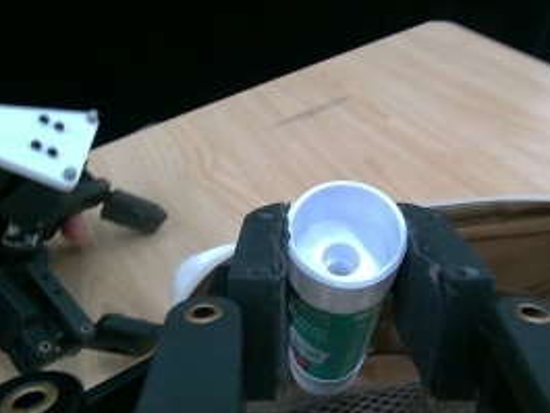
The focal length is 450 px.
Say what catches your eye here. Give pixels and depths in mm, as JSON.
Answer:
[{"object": "tube", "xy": [337, 297], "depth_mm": 91}]

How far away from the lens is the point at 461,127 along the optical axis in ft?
1.272

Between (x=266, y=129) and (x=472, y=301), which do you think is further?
(x=266, y=129)

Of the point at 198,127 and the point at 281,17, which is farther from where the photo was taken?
the point at 281,17

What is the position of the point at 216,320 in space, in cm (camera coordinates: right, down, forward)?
(-0.9, 1.7, 6.9)

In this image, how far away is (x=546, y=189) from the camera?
32.4cm

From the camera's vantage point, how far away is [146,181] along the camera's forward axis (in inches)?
14.87

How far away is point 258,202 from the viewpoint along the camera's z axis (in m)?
0.345

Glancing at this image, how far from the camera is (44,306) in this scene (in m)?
0.227

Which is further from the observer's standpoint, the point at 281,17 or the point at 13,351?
the point at 281,17

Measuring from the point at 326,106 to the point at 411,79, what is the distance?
0.097 m

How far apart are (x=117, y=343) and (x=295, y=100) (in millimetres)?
286

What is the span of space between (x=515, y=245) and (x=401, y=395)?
0.082 m

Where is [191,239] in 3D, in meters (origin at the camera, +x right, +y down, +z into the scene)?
(-0.059, 0.024, 0.326)

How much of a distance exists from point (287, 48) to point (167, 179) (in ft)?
2.642

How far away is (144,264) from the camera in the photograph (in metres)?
0.315

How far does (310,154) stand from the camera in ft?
1.250

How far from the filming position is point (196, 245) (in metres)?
0.322
